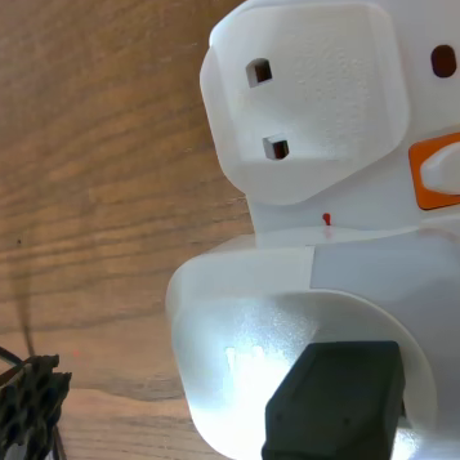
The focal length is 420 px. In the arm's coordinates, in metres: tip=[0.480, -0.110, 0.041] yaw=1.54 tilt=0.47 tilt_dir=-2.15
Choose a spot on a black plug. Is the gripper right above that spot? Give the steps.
Black plug: pixel (335, 403)
Going straight down, the gripper lands at: (249, 379)
Offset right in the image ≈ 0.024 m
Offset up in the image ≈ 0.019 m (measured parallel to the ground, though from here the point appears below the landing spot)
Image right, in the arm's axes = (cos(yaw), sin(yaw)) = (cos(1.54), sin(1.54)) = (0.031, 1.000)
Image up, in the arm's axes = (-sin(yaw), cos(yaw)) = (-1.000, 0.031)
Move = offset right × image right + offset up × image up = 0.024 × (0.031, 1.000) + 0.019 × (-1.000, 0.031) = (-0.018, 0.025) m
New position = tip + move = (0.480, -0.110) + (-0.018, 0.025) = (0.462, -0.085) m
Distance to move = √((-0.018)² + 0.025²) = 0.031 m
Lined up (within 0.02 m)? 0.031 ≥ 0.02, so no
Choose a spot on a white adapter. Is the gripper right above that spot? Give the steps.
White adapter: pixel (358, 90)
Going straight down, the gripper lands at: (249, 379)
Offset right in the image ≈ 0.017 m
Offset up in the image ≈ 0.065 m
Image right, in the arm's axes = (cos(yaw), sin(yaw)) = (cos(1.54), sin(1.54)) = (0.031, 1.000)
Image up, in the arm's axes = (-sin(yaw), cos(yaw)) = (-1.000, 0.031)
Move = offset right × image right + offset up × image up = 0.017 × (0.031, 1.000) + 0.065 × (-1.000, 0.031) = (-0.064, 0.019) m
New position = tip + move = (0.480, -0.110) + (-0.064, 0.019) = (0.416, -0.091) m
Distance to move = √((-0.064)² + 0.019²) = 0.067 m
Lined up (within 0.02 m)? 0.067 ≥ 0.02, so no
